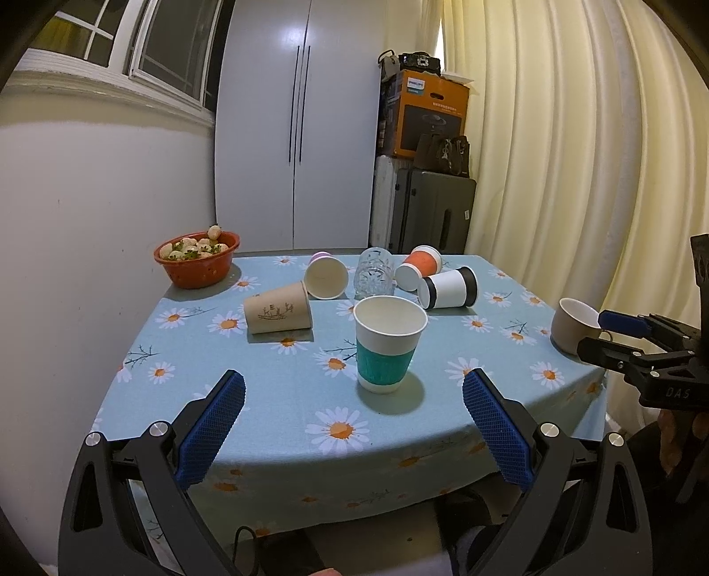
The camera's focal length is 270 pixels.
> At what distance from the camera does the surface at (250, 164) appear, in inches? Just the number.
56.1
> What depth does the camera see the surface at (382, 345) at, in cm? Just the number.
25.1
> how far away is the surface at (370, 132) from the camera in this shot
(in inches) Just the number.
58.8
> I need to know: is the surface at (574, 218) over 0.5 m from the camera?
Yes.
